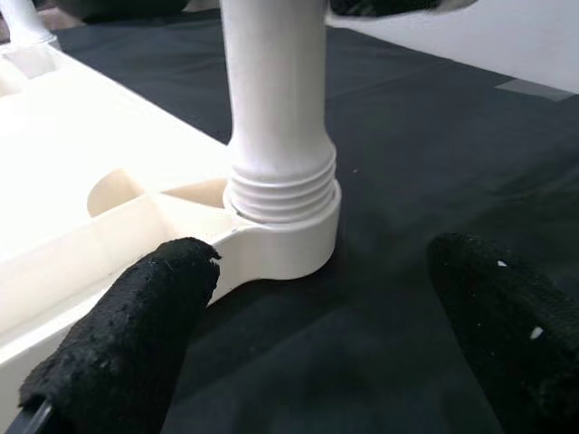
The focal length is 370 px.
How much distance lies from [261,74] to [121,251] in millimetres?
119

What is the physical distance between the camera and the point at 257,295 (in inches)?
7.07

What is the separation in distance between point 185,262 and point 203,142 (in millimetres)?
153

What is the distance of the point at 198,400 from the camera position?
143 mm

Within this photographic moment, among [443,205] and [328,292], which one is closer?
[328,292]

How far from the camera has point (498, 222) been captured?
0.213m

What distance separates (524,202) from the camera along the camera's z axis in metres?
0.226

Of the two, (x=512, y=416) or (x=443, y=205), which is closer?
(x=512, y=416)

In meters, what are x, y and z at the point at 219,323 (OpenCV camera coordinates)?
(-0.034, 0.047, 0.169)

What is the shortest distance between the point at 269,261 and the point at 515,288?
0.120 metres

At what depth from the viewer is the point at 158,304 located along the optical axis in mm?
71

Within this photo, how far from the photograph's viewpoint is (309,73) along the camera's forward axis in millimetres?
133

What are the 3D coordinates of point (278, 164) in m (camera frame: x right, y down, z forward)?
(-0.006, -0.022, 0.148)

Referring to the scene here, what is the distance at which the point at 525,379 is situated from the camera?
0.066 m

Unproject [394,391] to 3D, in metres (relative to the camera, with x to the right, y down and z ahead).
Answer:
(0.038, 0.065, 0.141)

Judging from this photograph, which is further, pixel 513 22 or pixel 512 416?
pixel 513 22

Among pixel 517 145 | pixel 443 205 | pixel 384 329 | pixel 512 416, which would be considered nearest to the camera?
pixel 512 416

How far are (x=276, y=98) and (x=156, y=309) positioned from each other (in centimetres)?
9.1

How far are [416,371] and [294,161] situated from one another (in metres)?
0.096

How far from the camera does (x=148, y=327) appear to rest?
6.7 cm

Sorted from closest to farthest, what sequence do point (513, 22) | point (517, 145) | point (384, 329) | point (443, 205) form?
point (384, 329) < point (443, 205) < point (517, 145) < point (513, 22)

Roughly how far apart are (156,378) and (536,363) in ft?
0.220

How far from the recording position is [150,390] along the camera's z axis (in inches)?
2.62
